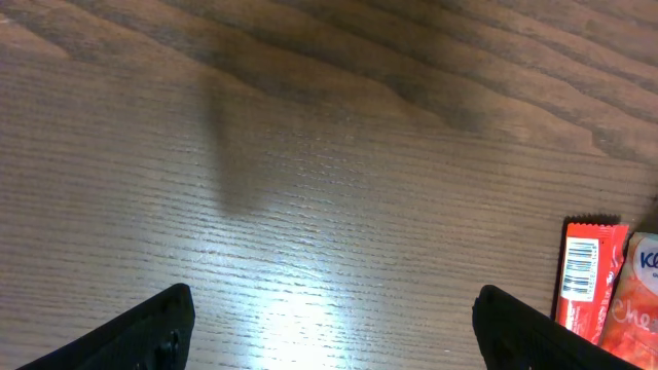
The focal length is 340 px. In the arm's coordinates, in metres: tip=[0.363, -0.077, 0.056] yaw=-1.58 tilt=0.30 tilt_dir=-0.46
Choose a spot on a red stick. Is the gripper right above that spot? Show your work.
Red stick: at (586, 271)
Spot straight below the gripper: (311, 231)
Offset right in the image ≈ 0.141 m
Offset up in the image ≈ -0.023 m
Image right, in the arm's axes = (cos(yaw), sin(yaw)) = (cos(-1.58), sin(-1.58)) = (-0.009, -1.000)
Image up, in the arm's axes = (-sin(yaw), cos(yaw)) = (1.000, -0.009)
Move = offset right × image right + offset up × image up = 0.141 × (-0.009, -1.000) + (-0.023) × (1.000, -0.009) = (-0.024, -0.141) m
Target = tip + move = (0.363, -0.077) + (-0.024, -0.141) = (0.339, -0.218) m
Length of the move = √((-0.024)² + (-0.141)²) = 0.143 m
Lined up (within 0.02 m)? 0.143 ≥ 0.02, so no
